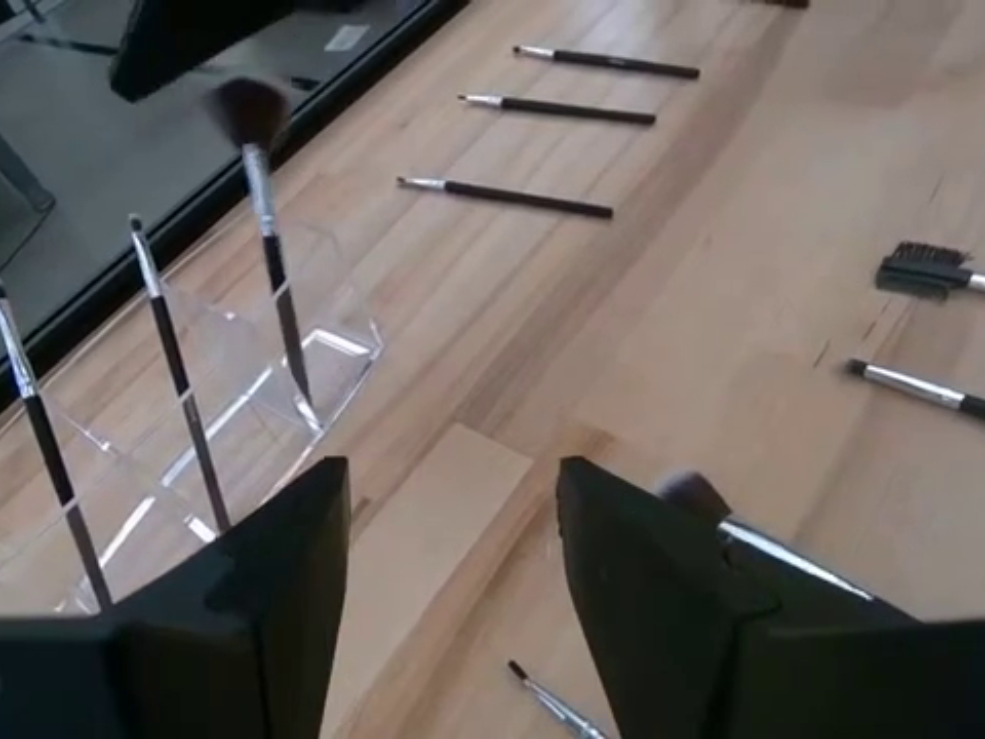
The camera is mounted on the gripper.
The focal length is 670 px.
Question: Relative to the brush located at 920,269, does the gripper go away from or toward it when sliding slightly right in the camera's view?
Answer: toward

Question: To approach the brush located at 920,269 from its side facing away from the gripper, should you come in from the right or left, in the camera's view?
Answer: right

